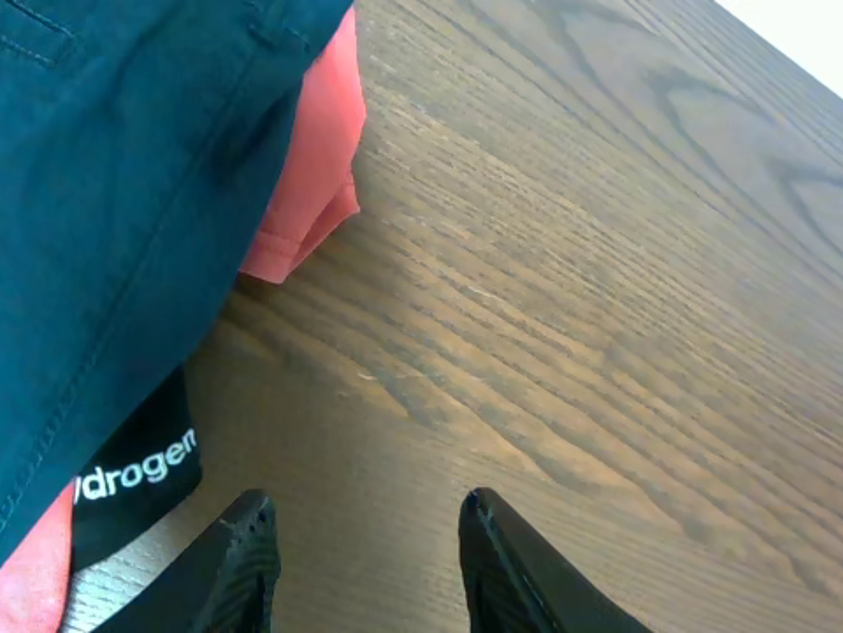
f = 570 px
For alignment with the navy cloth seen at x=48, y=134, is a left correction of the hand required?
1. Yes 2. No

1.

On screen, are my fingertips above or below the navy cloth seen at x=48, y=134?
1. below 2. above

1.

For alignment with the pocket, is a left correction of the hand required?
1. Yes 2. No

1.

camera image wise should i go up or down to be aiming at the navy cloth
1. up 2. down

1.

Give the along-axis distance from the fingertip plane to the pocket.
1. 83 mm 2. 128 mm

2.

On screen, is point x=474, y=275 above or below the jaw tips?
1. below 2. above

2.

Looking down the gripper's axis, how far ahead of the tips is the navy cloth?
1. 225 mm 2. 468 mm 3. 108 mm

3.

